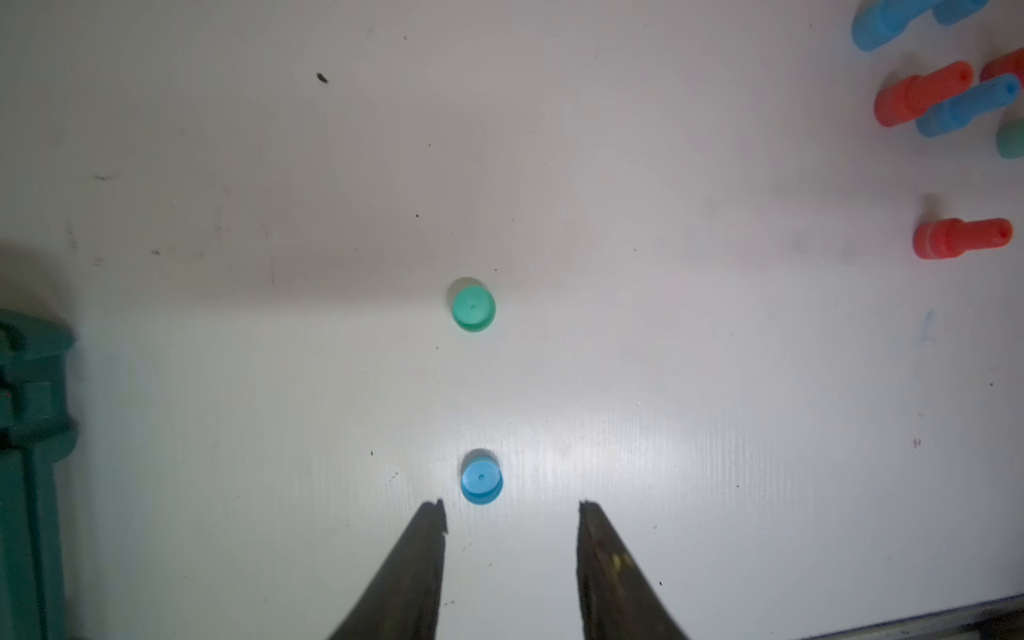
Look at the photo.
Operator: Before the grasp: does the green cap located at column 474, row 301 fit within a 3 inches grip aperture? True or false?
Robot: true
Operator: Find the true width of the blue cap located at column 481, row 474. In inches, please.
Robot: 1.0 inches
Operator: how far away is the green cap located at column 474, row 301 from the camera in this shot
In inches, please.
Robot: 8.6 inches
